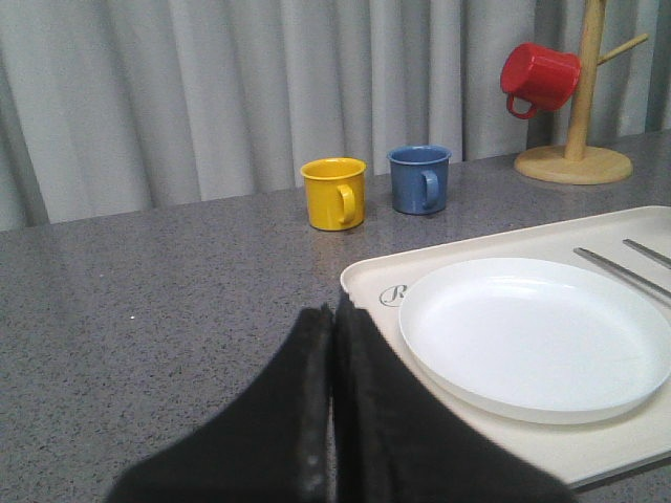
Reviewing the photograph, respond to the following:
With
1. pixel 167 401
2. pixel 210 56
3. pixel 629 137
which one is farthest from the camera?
pixel 629 137

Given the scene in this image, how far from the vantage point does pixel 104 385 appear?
1.253 feet

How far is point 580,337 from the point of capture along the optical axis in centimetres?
38.4

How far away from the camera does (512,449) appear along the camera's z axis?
29.9 centimetres

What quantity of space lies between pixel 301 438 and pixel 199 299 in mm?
439

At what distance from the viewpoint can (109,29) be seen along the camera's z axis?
25.14 inches

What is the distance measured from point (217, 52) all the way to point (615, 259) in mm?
524

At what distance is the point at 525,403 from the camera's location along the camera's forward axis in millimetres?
329

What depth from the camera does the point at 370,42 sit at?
0.732 meters

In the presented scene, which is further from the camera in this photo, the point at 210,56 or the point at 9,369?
the point at 210,56

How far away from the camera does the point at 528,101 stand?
69.3cm

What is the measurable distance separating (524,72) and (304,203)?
334mm

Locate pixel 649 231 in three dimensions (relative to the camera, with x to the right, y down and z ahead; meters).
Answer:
(0.327, 0.003, 0.542)

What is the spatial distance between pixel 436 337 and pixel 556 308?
0.106 metres

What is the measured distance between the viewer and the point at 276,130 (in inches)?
29.44

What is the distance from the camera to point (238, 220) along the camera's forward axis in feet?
2.190

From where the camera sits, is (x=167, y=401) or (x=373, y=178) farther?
(x=373, y=178)

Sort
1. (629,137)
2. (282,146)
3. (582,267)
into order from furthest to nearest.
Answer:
(629,137) > (282,146) > (582,267)

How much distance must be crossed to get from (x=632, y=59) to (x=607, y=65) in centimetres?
4.5

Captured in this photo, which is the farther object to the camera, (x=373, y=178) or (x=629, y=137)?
(x=629, y=137)

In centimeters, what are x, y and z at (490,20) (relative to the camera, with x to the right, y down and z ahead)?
(22.6, -30.6, 76.2)

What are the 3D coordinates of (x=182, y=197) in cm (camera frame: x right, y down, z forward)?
(-22.3, -4.5, 74.8)

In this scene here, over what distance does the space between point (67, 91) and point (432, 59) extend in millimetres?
496
